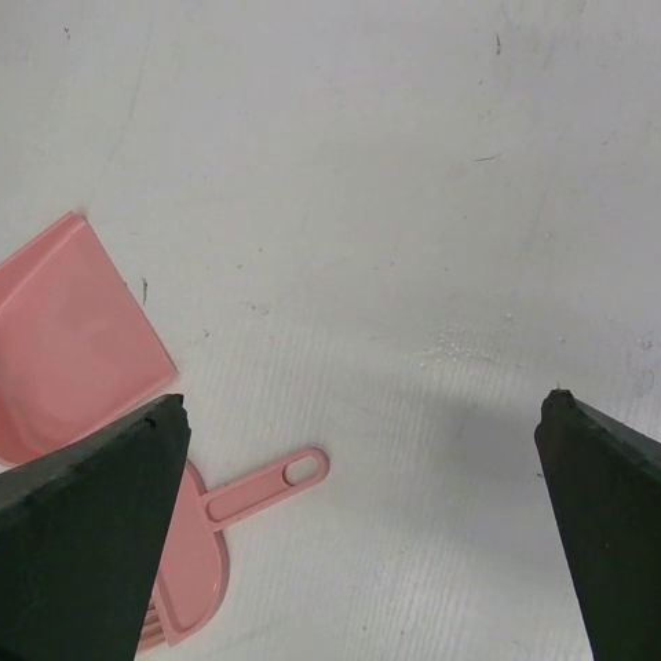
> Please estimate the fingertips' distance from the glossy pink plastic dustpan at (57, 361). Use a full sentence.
The gap from the gripper tips to the glossy pink plastic dustpan at (57, 361) is around 33 cm.
